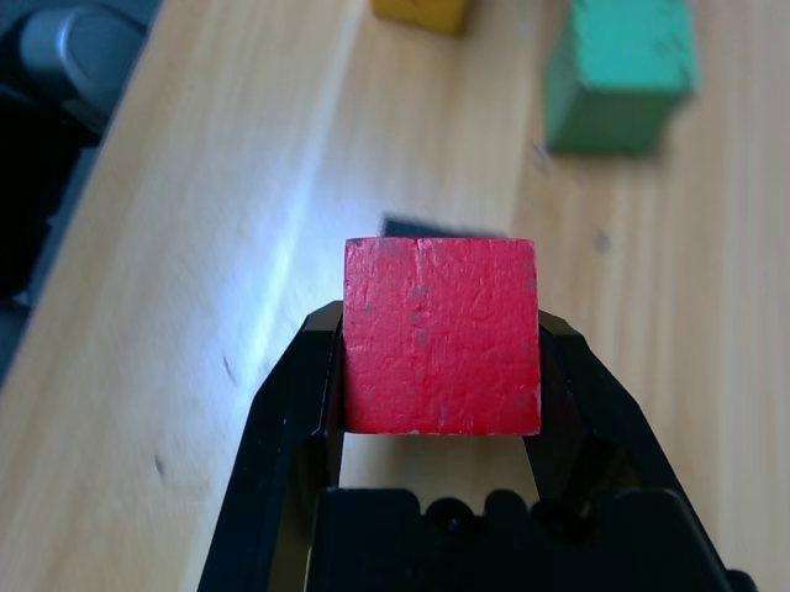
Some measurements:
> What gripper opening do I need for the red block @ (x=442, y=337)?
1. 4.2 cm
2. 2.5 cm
1.
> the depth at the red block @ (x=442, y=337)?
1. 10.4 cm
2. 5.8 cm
1.
